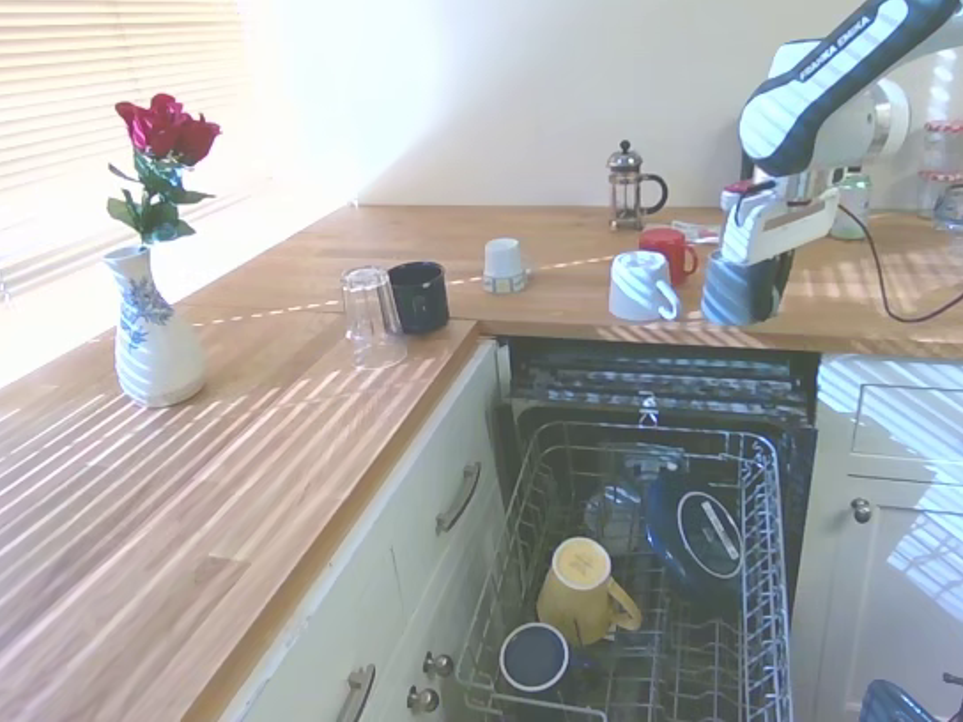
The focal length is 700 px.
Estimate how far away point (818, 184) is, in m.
0.838
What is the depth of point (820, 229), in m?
0.927
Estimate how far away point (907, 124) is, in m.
0.726
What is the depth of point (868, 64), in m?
0.606
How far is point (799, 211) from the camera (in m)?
0.885
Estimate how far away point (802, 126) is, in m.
0.676
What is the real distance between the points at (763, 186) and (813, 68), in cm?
20.2
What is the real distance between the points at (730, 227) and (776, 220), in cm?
6.3
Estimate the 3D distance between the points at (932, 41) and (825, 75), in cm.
8.9
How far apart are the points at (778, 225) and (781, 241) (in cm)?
2.5
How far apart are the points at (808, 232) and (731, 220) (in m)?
0.139
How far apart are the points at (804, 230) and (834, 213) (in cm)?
6.4
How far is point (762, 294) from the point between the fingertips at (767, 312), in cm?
3.1
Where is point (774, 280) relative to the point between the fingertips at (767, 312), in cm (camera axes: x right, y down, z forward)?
-0.4, -4.2, -3.8
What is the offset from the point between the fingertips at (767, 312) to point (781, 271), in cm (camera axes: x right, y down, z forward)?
0.6, -5.4, -3.4
